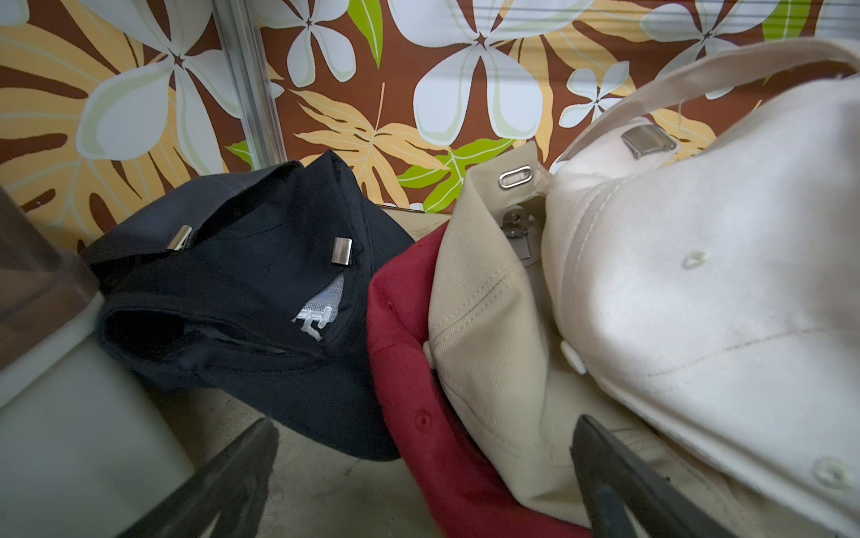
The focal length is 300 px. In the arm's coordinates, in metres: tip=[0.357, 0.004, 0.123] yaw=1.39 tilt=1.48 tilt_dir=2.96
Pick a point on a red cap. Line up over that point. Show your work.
Red cap: at (473, 505)
Where the gripper would land: (423, 493)
Error right in the picture ≈ 0.019 m
Error up in the picture ≈ -0.003 m
Picture right, in the arm's axes = (cos(yaw), sin(yaw)) = (cos(1.39), sin(1.39)) = (0.180, 0.984)
Picture up, in the arm's axes = (-sin(yaw), cos(yaw)) = (-0.984, 0.180)
Move = error right * picture right + error up * picture up = 0.019 * (0.180, 0.984) + (-0.003) * (-0.984, 0.180) = (0.006, 0.018) m
Goal = tip + move = (0.357, 0.004) + (0.006, 0.018) = (0.363, 0.022) m
Length of the move = sqrt(0.006^2 + 0.018^2) = 0.019 m
Lined up before the move (within 0.02 m)? 0.019 < 0.02, so yes
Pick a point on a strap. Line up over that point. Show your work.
Strap: at (144, 234)
Where the gripper would land: (423, 493)
Error right in the picture ≈ -0.221 m
Error up in the picture ≈ 0.158 m
Picture right, in the arm's axes = (cos(yaw), sin(yaw)) = (cos(1.39), sin(1.39)) = (0.180, 0.984)
Picture up, in the arm's axes = (-sin(yaw), cos(yaw)) = (-0.984, 0.180)
Move = error right * picture right + error up * picture up = -0.221 * (0.180, 0.984) + 0.158 * (-0.984, 0.180) = (-0.195, -0.189) m
Goal = tip + move = (0.357, 0.004) + (-0.195, -0.189) = (0.162, -0.185) m
Length of the move = sqrt((-0.195)^2 + (-0.189)^2) = 0.272 m
Lined up before the move (within 0.02 m)? 0.272 >= 0.02, so no
